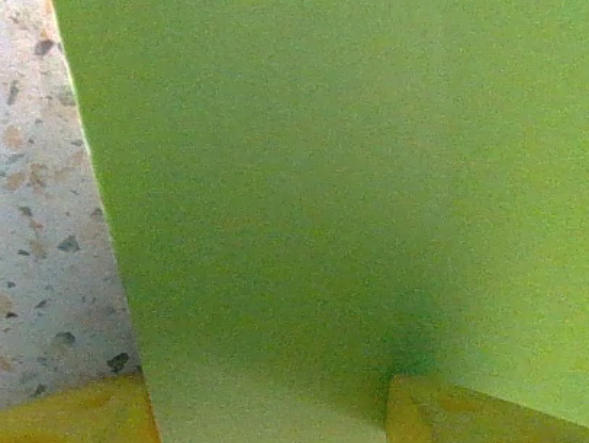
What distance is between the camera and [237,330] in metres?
0.082

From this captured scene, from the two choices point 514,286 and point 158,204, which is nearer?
point 158,204

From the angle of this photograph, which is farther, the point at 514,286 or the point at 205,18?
the point at 514,286

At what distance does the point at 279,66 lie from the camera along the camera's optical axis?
0.069 metres

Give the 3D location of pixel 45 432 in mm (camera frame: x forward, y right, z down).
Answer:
(70, -31, 26)

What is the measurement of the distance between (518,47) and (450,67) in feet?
0.033

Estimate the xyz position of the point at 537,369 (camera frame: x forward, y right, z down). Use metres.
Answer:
(0.102, 0.043, 0.026)

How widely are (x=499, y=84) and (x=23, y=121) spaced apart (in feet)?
0.207

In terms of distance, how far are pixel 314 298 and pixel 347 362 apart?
13mm

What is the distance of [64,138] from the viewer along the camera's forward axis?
2.82 inches

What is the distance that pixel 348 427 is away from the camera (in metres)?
0.095

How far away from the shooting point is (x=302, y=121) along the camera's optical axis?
7.2cm

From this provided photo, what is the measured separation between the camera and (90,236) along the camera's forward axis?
77mm

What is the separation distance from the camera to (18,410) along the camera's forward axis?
7.4 centimetres

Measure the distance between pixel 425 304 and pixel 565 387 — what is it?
3.8 cm

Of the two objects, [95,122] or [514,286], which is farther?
[514,286]

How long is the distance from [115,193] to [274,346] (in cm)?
3.3

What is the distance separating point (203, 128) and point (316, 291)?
1.15 inches

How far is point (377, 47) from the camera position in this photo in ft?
0.232

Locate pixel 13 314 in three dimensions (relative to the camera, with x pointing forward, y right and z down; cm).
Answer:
(7.9, -4.0, 1.3)

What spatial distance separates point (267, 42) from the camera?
6.7 cm
